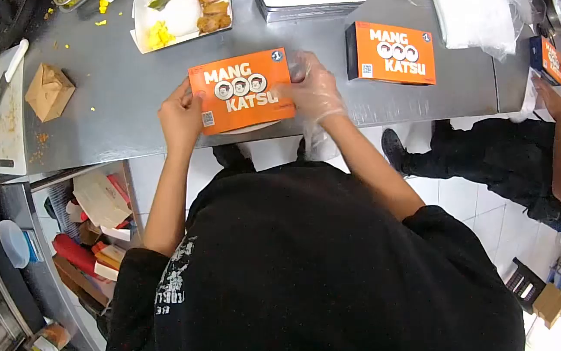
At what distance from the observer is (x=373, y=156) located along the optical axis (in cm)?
37.8

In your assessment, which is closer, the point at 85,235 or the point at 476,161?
the point at 476,161

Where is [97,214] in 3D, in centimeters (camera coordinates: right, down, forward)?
(-79.9, 19.0, 96.3)

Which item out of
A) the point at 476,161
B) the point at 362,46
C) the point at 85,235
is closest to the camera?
the point at 362,46

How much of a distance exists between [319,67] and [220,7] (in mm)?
233

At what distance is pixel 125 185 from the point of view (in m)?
1.210

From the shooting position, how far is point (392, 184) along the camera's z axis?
35.9 centimetres

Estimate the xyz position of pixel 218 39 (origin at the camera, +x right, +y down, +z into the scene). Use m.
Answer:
(-0.122, -0.269, 0.469)

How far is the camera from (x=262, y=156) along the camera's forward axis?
130.5 cm

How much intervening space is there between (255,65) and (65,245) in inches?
60.52

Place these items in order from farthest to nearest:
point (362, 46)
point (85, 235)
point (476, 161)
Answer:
point (85, 235) > point (476, 161) > point (362, 46)

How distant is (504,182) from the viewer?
702 millimetres

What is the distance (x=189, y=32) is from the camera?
43.1 cm

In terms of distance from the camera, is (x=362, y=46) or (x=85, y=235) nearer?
(x=362, y=46)

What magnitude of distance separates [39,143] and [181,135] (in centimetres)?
47.1

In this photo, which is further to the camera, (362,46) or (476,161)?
(476,161)

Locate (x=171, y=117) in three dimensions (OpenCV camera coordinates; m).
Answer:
(-0.167, -0.088, 0.377)

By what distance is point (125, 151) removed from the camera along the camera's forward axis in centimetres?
50.7

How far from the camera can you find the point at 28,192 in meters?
0.502

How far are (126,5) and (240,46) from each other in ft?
0.924

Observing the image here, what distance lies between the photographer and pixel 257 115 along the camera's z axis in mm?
453

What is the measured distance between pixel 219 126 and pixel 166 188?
14.9cm

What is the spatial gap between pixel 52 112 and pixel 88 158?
0.467ft
